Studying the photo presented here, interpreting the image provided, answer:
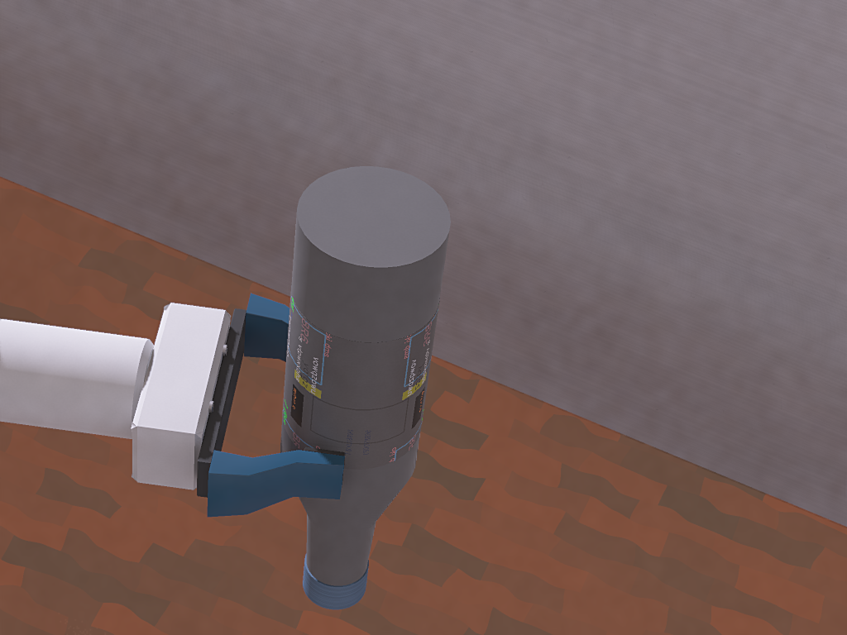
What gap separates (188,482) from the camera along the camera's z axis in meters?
0.800

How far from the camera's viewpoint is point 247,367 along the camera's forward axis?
1.145m

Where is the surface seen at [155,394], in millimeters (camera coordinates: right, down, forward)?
(-112, 32, 793)

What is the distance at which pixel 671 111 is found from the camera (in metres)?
1.089

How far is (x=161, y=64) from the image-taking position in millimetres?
1287

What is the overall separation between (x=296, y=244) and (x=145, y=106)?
0.632m

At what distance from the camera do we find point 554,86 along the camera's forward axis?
1.117 m

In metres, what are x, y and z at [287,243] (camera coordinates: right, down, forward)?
(-0.102, -0.055, 1.422)

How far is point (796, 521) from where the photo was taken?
43.62 inches

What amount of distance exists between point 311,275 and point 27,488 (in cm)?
42.8

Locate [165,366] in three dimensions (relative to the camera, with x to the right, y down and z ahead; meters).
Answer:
(-0.109, 0.021, 0.805)

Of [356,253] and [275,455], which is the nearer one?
[356,253]

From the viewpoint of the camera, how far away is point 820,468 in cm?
135.9

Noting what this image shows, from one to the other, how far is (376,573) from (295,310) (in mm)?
359

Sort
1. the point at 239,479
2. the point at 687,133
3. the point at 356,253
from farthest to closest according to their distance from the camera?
the point at 687,133
the point at 239,479
the point at 356,253

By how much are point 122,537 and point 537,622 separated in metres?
0.242

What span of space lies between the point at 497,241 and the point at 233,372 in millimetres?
496

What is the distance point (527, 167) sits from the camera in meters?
1.200

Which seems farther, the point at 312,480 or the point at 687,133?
the point at 687,133

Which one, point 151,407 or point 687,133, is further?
point 687,133

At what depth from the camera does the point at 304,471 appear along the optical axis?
2.579 ft

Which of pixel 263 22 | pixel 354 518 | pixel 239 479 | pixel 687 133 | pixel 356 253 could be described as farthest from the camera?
pixel 263 22

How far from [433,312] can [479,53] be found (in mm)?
397
